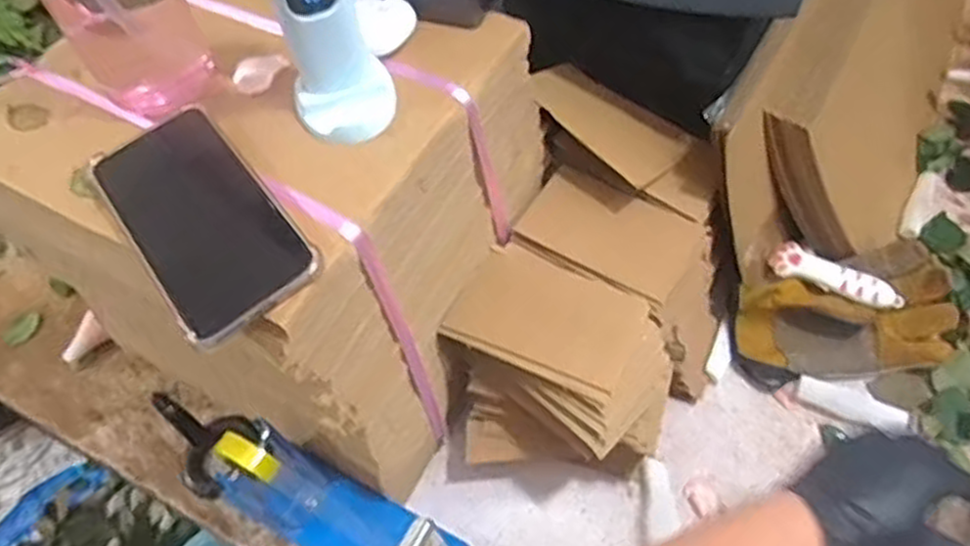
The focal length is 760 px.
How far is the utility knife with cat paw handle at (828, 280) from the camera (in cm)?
71.3
